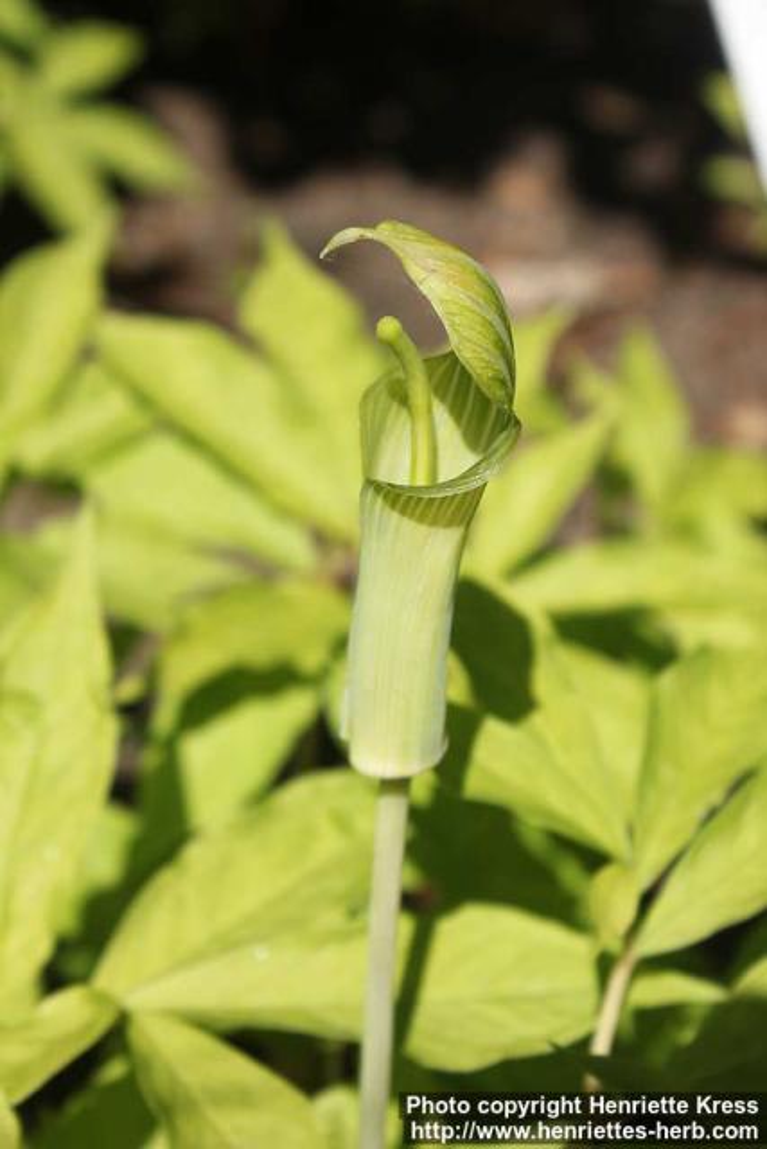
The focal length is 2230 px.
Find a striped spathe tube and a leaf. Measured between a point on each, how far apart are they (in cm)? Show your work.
Striped spathe tube: at (423, 508), depth: about 36.7 cm
Leaf: at (453, 984), depth: about 46.3 cm
Gap across the image: about 9.6 cm
Depth gap = 46.3 - 36.7 = 9.6 cm
Straight-line distance = sqrt(gap across the image^2 + depth gap^2) = sqrt(9.6^2 + 9.6^2) = 13.6 cm
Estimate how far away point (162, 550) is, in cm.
60.8
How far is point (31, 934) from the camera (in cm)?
45.1
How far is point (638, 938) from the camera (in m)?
0.442
